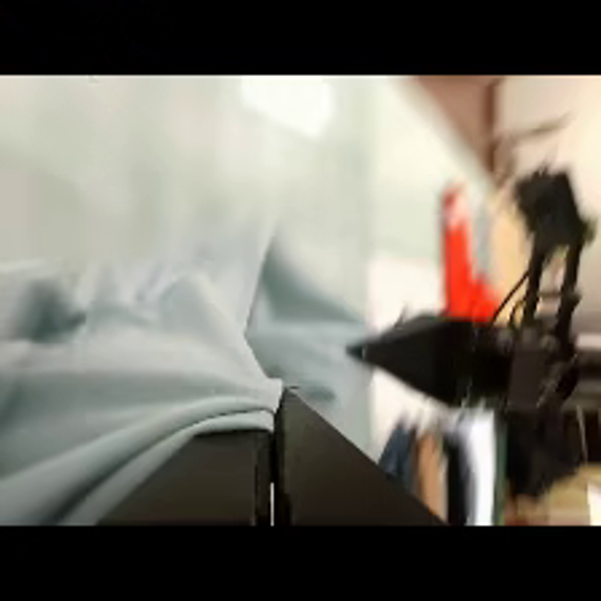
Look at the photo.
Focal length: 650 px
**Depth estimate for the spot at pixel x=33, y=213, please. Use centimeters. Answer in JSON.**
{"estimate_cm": 34.3}

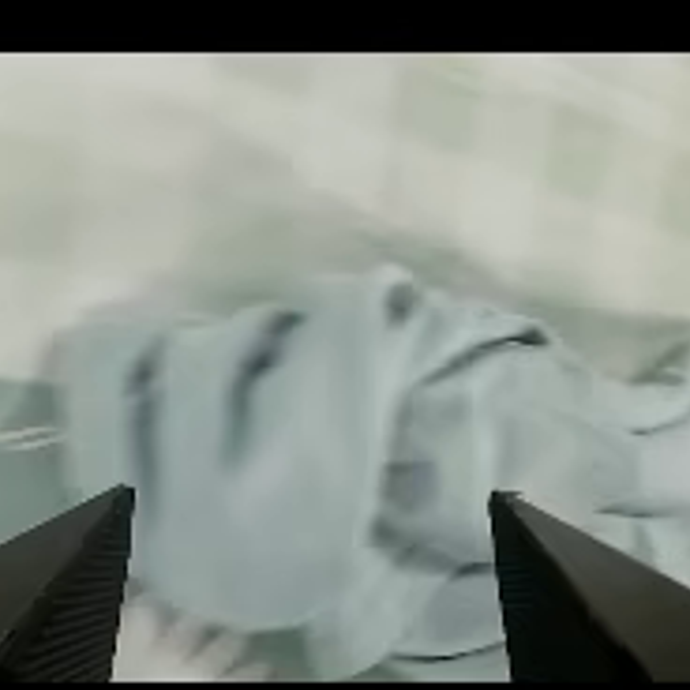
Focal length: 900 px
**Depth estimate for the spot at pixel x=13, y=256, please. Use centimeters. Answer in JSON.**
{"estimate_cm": 28.6}

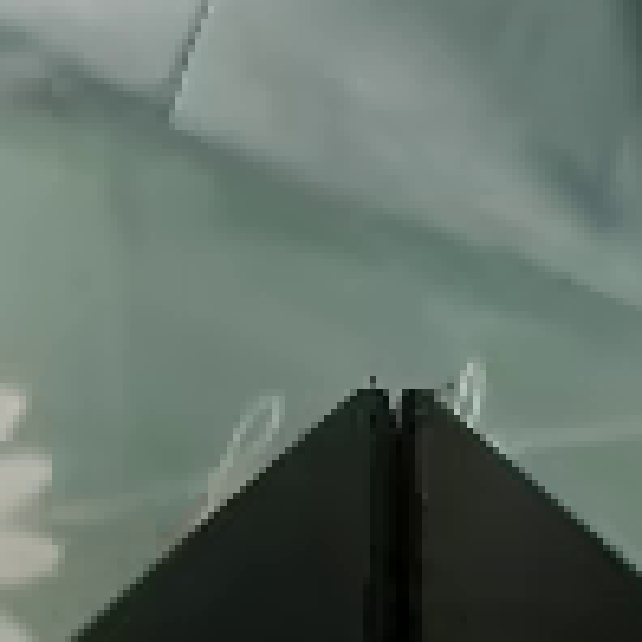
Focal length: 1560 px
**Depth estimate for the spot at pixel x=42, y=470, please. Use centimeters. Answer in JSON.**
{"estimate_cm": 38.5}

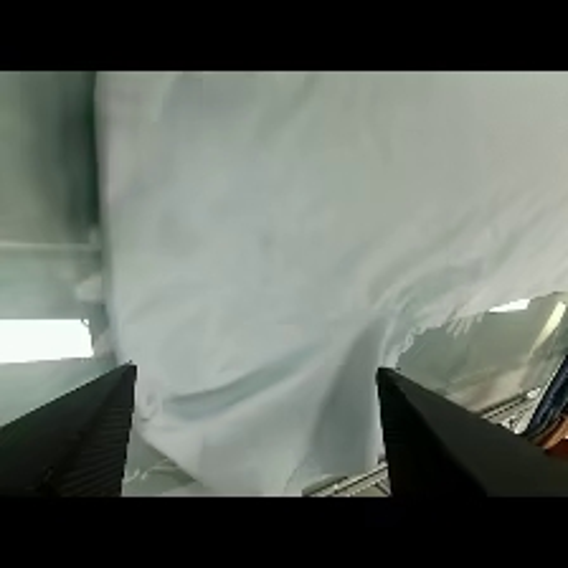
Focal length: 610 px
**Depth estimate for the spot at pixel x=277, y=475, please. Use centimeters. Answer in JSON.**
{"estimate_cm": 38.7}

